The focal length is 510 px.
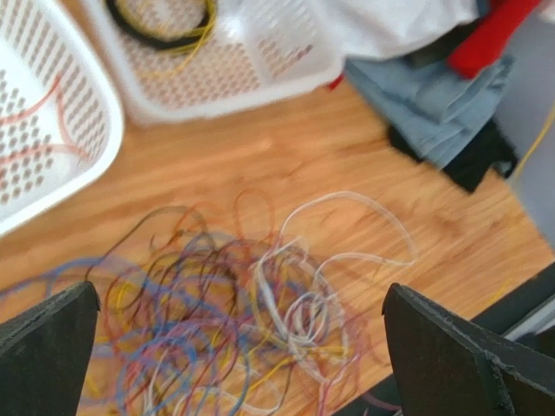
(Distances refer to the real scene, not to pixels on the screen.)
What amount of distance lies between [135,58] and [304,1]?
0.203 meters

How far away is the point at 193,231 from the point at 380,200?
10.10 inches

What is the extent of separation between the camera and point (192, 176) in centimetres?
54.9

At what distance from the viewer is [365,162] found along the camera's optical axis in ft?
2.208

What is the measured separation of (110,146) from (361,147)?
0.357 metres

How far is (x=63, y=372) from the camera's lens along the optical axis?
0.377 ft

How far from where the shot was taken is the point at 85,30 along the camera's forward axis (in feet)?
1.785

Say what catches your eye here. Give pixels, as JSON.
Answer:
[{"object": "cables", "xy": [206, 311]}]

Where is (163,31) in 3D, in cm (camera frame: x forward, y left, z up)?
(59.4, 13.3, 20.3)

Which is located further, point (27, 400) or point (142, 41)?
point (142, 41)

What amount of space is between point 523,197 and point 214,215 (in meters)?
0.535

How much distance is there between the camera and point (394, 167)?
69.0 centimetres

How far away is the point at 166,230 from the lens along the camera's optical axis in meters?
0.504

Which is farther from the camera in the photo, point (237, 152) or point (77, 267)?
point (237, 152)

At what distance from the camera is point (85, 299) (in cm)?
13.2

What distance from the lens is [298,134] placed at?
2.113ft

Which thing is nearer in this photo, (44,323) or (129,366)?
(44,323)

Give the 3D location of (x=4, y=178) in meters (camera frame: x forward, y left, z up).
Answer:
(0.448, 0.248, 0.027)
